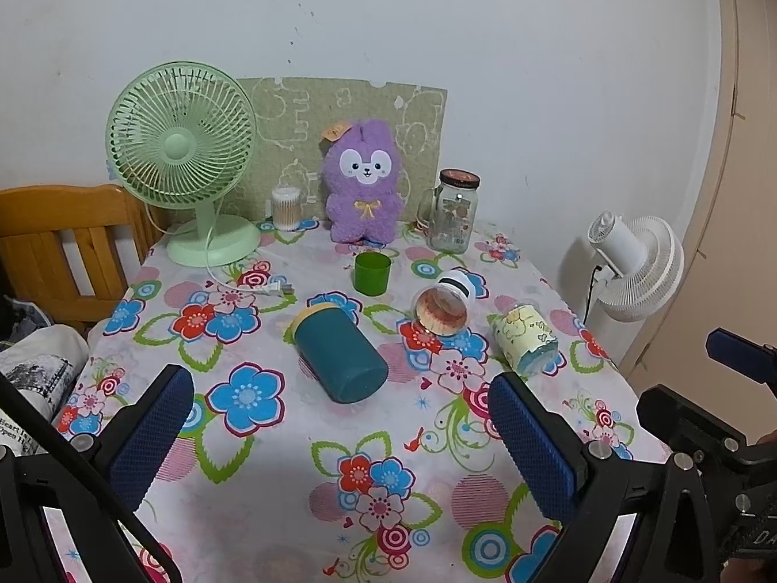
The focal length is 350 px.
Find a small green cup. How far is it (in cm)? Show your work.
Location: (371, 273)
Edges: (367, 295), (374, 251)
Size in the image = sqrt((374 - 367)**2 + (295 - 251)**2) = 45 px
Real size ~ 6.8 cm
Distance from the camera = focal length * real size / size in the image = 350 * 6.8 / 45 = 52.9 cm
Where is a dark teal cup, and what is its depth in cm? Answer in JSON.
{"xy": [339, 355], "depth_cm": 34.1}
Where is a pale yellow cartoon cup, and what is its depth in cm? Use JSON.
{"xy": [525, 338], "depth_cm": 35.5}
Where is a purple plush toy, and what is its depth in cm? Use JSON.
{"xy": [364, 182], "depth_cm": 59.4}
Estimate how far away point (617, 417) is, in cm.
30.2
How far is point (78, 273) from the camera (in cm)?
70.0
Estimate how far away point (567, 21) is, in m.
0.510
